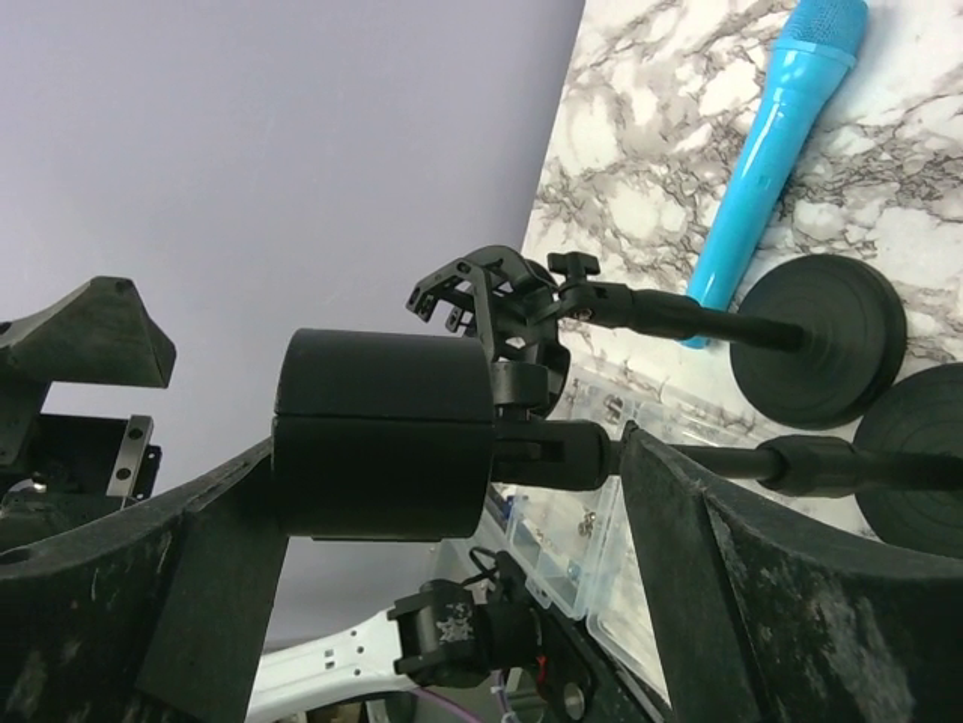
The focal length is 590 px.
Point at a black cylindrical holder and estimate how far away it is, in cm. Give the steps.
Pixel: (385, 414)
Edge pixels: (273, 433), (494, 439)
Size in the image = sqrt((494 - 273)^2 + (439 - 433)^2) = 221 px
True size ≈ 4.4 cm
Distance = focal length * true size / size in the image = 590 * 4.4 / 221 = 11.7 cm
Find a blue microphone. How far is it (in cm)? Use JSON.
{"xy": [814, 53], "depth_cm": 34.8}
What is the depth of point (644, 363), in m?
0.510
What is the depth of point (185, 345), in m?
0.657
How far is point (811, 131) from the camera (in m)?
0.387
